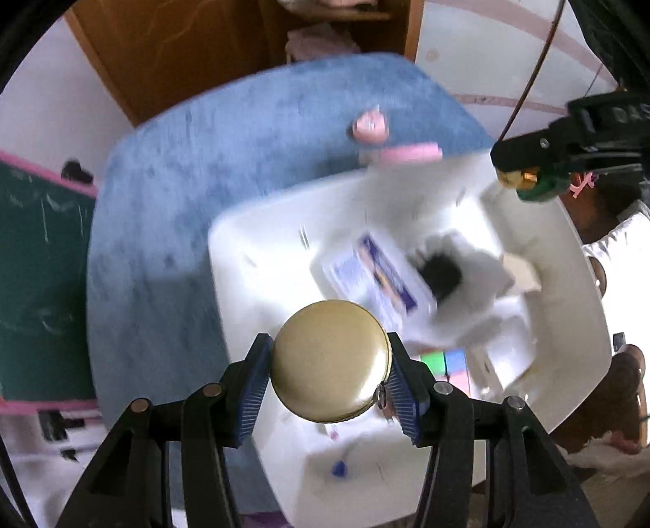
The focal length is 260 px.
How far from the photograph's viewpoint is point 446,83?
2.409 ft

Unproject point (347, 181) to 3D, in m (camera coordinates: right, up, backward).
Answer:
(0.016, 0.060, -0.180)

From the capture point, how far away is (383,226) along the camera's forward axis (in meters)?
0.257

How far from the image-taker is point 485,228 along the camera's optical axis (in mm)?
251

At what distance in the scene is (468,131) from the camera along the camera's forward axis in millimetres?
308

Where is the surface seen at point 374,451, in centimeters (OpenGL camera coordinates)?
(4.5, -16.7, -18.4)

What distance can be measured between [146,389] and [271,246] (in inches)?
8.48

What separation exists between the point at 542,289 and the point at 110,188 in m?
0.648

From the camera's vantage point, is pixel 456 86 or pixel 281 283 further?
pixel 456 86

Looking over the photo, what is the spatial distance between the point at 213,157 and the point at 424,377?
353mm

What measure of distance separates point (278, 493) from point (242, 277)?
16.8 cm

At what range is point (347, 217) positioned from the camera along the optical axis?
22.6 cm

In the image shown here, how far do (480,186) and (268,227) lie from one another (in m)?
0.226

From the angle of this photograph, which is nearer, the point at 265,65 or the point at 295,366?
the point at 295,366

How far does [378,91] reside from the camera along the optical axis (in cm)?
34.6

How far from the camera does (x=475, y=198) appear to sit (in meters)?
0.259

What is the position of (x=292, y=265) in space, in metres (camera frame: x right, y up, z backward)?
(-0.031, -0.001, -0.249)

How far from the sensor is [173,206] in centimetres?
28.8

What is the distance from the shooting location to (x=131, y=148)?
352 millimetres

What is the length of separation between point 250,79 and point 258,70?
947 mm

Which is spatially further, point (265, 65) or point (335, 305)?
point (265, 65)

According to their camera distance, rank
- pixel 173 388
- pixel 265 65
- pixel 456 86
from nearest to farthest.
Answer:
pixel 173 388 < pixel 456 86 < pixel 265 65

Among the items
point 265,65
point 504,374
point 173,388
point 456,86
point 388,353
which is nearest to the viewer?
point 388,353
